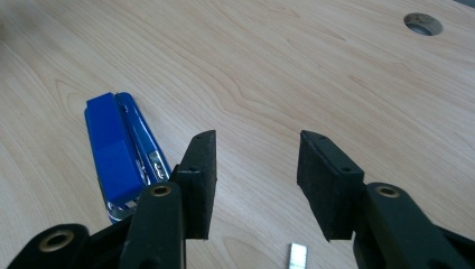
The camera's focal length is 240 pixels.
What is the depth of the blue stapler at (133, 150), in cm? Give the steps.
Physical span ~ 5.0 cm
Endpoints: (96, 162), (157, 144)
Apparent span = sqrt((157 - 96)**2 + (162 - 144)**2) = 64 px
Distance from the camera = focal length * physical span / apparent span = 240 * 5.0 / 64 = 18.8 cm
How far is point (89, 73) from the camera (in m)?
0.28
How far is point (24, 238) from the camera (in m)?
0.19
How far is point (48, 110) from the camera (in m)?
0.25
